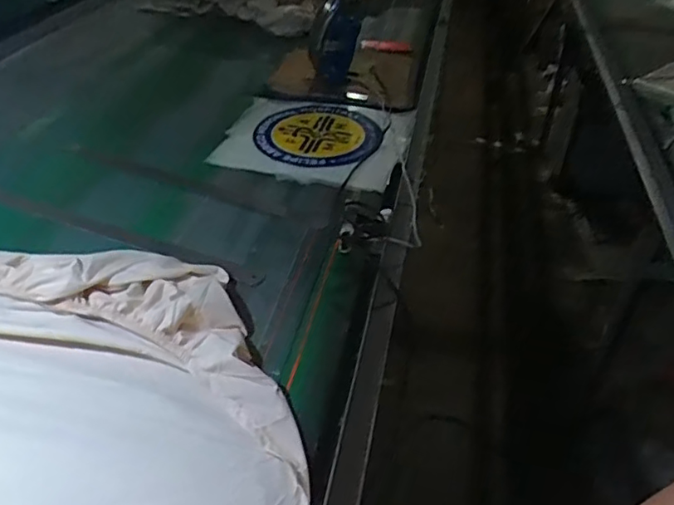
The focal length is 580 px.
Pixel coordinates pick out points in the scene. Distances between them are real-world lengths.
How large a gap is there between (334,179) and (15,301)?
595 millimetres

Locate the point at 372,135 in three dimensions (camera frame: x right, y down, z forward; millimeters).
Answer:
(78, -258, 1286)

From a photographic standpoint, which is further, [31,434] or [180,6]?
[180,6]

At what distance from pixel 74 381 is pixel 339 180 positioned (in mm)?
607

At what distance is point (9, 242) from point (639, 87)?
168.8 centimetres

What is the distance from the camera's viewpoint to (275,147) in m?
1.25

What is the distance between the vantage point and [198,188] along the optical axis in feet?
3.75

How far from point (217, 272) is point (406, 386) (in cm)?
98.5

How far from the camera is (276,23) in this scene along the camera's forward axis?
71.61 inches

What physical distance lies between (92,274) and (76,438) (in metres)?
0.25

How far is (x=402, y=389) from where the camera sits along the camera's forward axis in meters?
1.73

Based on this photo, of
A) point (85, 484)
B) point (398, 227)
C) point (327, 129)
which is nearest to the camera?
point (85, 484)

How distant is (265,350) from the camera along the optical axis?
826 millimetres

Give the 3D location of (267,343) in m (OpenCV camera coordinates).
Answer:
(-0.099, 0.130, 0.831)

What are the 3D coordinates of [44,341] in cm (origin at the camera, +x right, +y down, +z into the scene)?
(-40.9, 12.5, 81.1)

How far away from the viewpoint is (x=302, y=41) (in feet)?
5.95

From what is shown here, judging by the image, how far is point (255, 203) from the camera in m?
1.14

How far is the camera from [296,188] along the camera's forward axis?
1.13 m

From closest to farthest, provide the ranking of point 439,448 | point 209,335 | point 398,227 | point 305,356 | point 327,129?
point 209,335 < point 305,356 < point 398,227 < point 327,129 < point 439,448

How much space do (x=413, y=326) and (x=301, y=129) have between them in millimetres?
749

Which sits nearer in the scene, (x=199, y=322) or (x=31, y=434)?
(x=31, y=434)

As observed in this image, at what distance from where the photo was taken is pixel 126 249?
95.5cm

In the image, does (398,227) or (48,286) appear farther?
(398,227)
